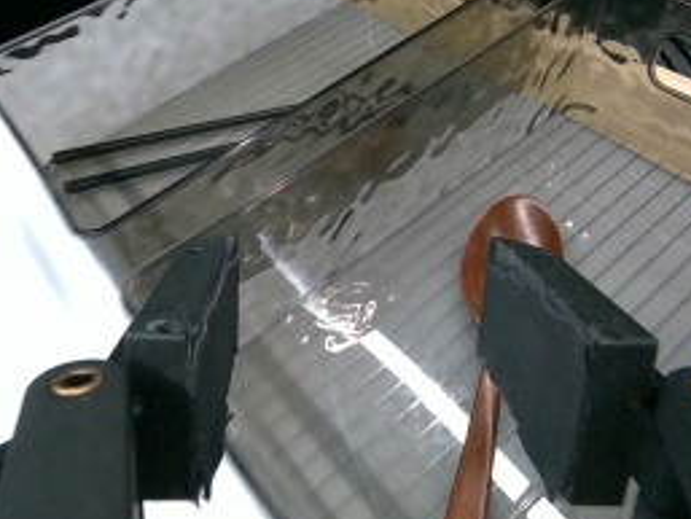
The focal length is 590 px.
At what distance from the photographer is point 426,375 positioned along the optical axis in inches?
9.55

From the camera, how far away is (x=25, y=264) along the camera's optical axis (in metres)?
0.298

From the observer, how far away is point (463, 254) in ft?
0.849

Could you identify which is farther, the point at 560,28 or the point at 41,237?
the point at 41,237

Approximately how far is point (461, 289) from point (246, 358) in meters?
0.097

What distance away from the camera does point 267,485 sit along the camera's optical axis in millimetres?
222

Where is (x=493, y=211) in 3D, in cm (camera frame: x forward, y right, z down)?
(26.5, 6.5, -2.2)

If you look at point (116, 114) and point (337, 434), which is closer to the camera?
point (337, 434)

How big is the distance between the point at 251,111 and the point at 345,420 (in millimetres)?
203

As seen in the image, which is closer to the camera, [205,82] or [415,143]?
[415,143]

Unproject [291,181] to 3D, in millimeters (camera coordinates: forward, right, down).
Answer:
(219, -21, -29)

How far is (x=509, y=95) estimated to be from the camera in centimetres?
28.2

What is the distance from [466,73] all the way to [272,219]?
0.337ft

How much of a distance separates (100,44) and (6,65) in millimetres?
52

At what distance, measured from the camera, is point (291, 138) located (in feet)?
0.773

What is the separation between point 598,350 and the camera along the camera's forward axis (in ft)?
0.237

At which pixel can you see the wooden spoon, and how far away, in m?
[474, 461], 0.209 m

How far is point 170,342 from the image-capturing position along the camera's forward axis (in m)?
0.070
